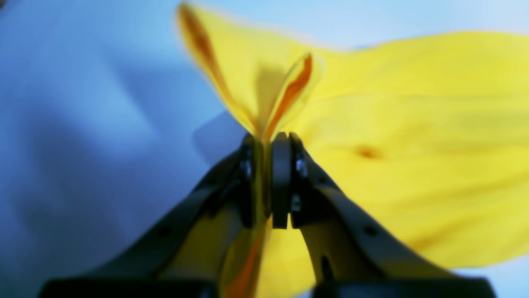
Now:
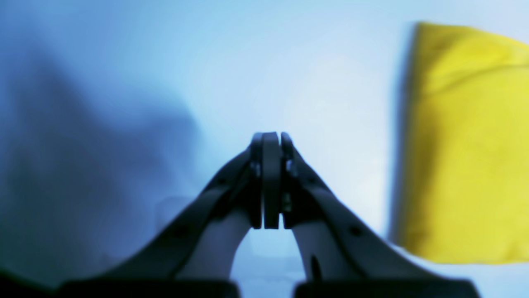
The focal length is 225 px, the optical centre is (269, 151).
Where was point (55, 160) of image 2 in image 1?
[92, 243]
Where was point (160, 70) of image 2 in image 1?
[175, 138]
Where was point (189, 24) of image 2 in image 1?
[193, 91]
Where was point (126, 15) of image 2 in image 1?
[136, 96]
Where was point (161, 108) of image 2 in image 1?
[182, 174]
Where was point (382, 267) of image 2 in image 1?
on the gripper
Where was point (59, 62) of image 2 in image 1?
[83, 150]
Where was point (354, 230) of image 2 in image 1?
on the gripper
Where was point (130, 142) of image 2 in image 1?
[159, 212]
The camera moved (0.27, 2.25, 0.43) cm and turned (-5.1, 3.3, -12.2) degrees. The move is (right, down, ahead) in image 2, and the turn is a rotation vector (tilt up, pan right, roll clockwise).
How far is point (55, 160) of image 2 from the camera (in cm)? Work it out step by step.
In image 1: (92, 243)
Lens distortion: small
Without the rotation = (92, 243) rotated by (5.1, -3.3, 12.2) degrees = (61, 183)
Parallax in y = 183 − 160 = 23 px
Pixels from centre = 183 − 151 = 32 px
Depth = (focal length × move down − pixels from centre × move ahead) / parallax = (225 × 2.25 − 32 × 0.43) / 23 = (506.25 − 13.76) / 23 = 492.49 / 23 = 21.4 cm
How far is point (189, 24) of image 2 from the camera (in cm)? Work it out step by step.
In image 1: (193, 91)
Lens distortion: small
Without the rotation = (193, 91) rotated by (5.1, -3.3, 12.2) degrees = (193, 51)
Parallax in y = 51 − 24 = 27 px
Pixels from centre = 51 − 151 = -100 px
Depth = (focal length × move down − pixels from centre × move ahead) / parallax = (225 × 2.25 − (-100) × 0.43) / 27 = (506.25 − (-43)) / 27 = 549.25 / 27 = 20.3 cm
